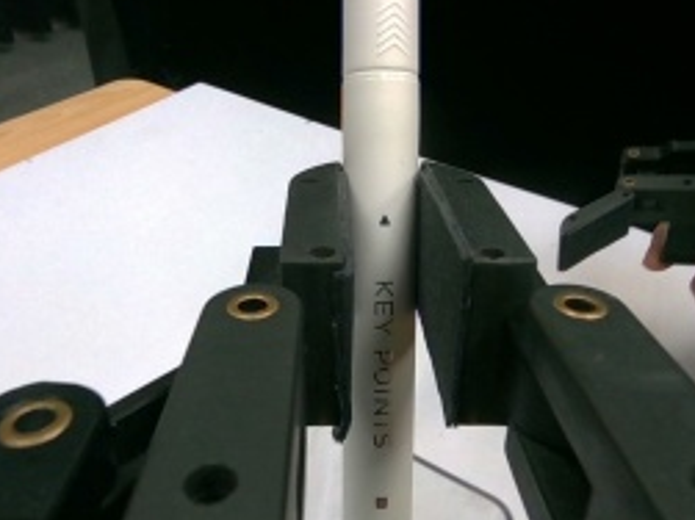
Give the depth of the spot at (563, 316) relative to the camera.
=> ~0.075 m
I'd like the distance from the camera to the spot at (211, 330).
=> ~0.070 m
The spot at (627, 374) — depth?
=> ~0.064 m
what's the real distance the spot at (627, 374) to the spot at (211, 330)
=> ~0.046 m
